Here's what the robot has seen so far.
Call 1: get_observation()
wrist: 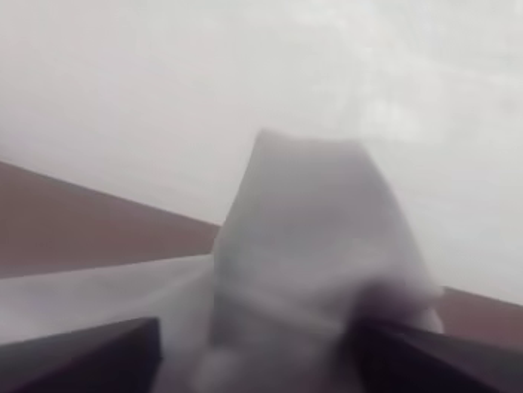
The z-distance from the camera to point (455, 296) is 163 millimeters.
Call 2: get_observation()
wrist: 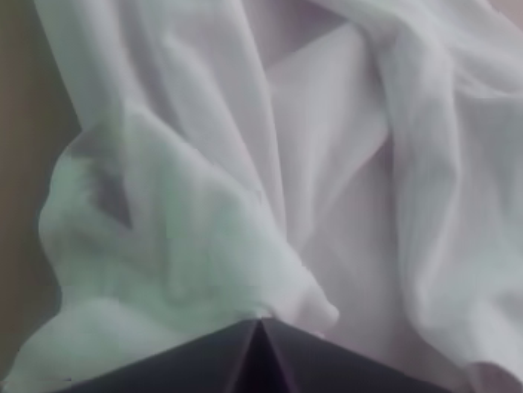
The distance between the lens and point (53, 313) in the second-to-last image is 164 millimeters.
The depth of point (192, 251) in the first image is 187 millimeters.
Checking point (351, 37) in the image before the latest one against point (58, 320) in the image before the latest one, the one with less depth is point (58, 320) in the image before the latest one.
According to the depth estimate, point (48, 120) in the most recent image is 228 millimeters from the camera.
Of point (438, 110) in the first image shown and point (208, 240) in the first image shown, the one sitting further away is point (438, 110) in the first image shown.
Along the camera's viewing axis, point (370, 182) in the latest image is 246 millimeters out.
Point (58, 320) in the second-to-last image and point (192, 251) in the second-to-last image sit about 55 millimeters from each other.
